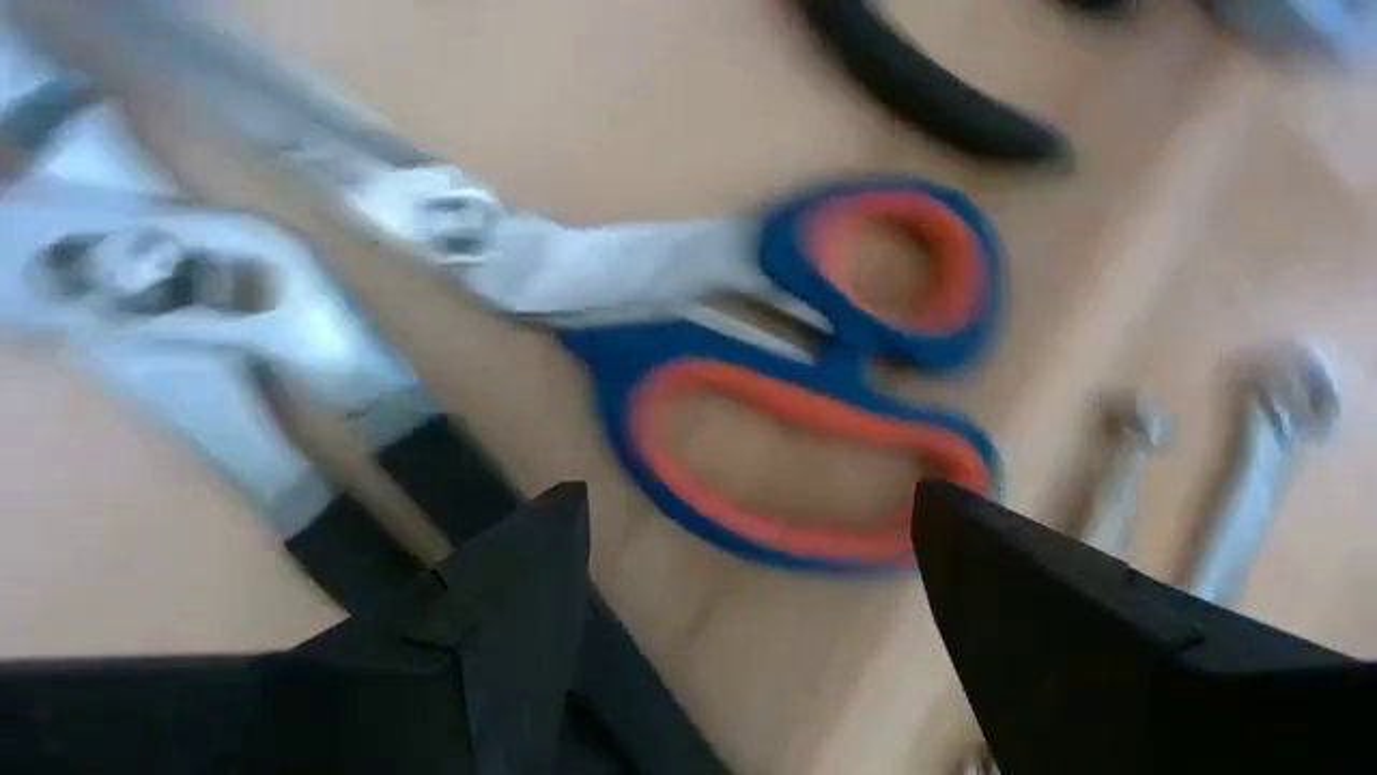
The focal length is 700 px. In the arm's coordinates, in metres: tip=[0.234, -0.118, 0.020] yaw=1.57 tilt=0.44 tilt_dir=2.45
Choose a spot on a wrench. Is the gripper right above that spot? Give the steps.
Wrench: pixel (1287, 390)
Spot straight below the gripper: (708, 491)
Gap right in the picture ≈ 0.165 m
Gap up in the picture ≈ 0.019 m
Picture right, in the arm's axes = (cos(yaw), sin(yaw)) = (cos(1.57), sin(1.57)) = (0.001, 1.000)
Picture up, in the arm's axes = (-sin(yaw), cos(yaw)) = (-1.000, 0.001)
Move = gap right × picture right + gap up × picture up = 0.165 × (0.001, 1.000) + 0.019 × (-1.000, 0.001) = (-0.019, 0.165) m
Goal = tip + move = (0.234, -0.118) + (-0.019, 0.165) = (0.215, 0.047) m
Length of the move = √((-0.019)² + 0.165²) = 0.166 m
Lined up (within 0.02 m)? 0.166 ≥ 0.02, so no
